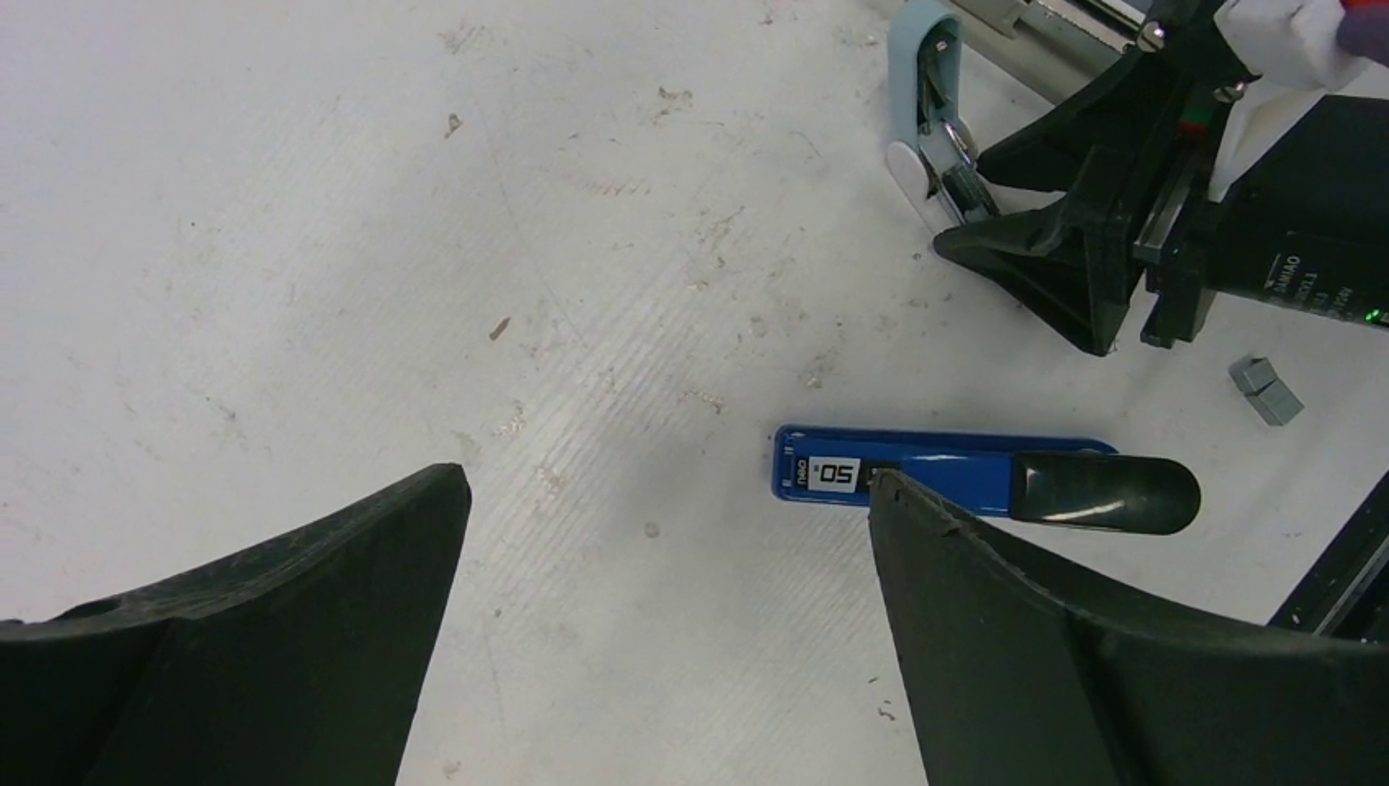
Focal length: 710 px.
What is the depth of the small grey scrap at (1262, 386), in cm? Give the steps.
Actual size ~ 3.2 cm
Edge pixels: (1242, 360), (1289, 421)
Apparent size = sqrt((1289 - 1242)**2 + (421 - 360)**2) = 77 px
Depth = focal length * actual size / apparent size = 710 * 3.2 / 77 = 29.5 cm
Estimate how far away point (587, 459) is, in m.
0.311
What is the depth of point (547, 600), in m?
0.310
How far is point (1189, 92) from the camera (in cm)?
19.2
